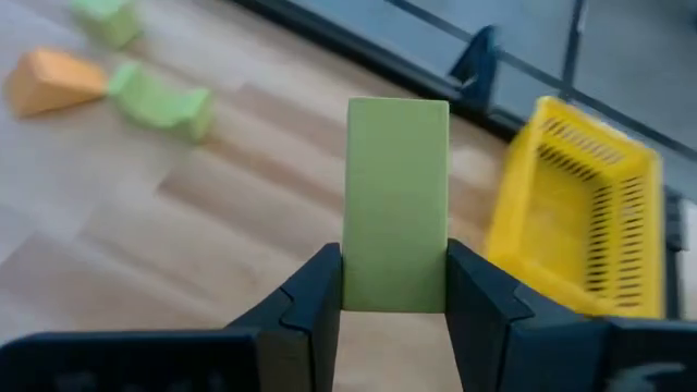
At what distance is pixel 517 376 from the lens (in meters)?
0.056

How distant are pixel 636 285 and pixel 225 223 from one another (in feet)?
0.964

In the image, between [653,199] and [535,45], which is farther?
[535,45]

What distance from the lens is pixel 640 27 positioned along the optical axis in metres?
2.239

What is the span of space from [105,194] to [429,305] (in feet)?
0.774

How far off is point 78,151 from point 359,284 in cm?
24.7

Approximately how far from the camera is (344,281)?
97mm

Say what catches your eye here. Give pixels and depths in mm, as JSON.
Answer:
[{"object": "plain light-green bar", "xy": [398, 205], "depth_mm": 100}]

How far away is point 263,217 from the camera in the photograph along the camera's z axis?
255 millimetres

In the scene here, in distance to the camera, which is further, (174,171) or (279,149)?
(279,149)

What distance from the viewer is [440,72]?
0.327 metres

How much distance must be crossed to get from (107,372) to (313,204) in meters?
0.234

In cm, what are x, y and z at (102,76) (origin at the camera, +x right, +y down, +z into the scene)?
(-19.1, -9.1, 26.4)

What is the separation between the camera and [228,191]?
25.6 cm

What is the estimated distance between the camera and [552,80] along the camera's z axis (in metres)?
1.810

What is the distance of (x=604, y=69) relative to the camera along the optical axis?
196.5 centimetres

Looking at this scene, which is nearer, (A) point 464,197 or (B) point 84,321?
(B) point 84,321

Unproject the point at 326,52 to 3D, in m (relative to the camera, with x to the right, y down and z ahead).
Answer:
(-0.027, -0.134, 0.326)
